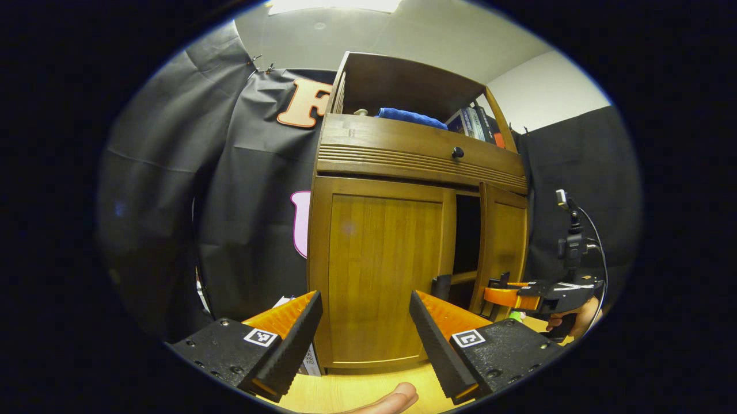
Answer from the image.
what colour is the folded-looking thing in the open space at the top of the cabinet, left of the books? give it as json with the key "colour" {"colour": "blue"}
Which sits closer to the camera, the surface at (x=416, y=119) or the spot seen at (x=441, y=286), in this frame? spot seen at (x=441, y=286)
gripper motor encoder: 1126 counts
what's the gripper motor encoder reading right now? the gripper motor encoder reads 1126 counts.
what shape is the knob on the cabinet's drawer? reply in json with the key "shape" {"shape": "round"}
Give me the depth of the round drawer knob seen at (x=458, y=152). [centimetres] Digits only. 32.4
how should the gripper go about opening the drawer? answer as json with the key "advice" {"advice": "grip the knob firmly and pull it slowly straight out, keeping clear of the person's hands"}
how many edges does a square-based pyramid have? a square-based pyramid has eight edges.
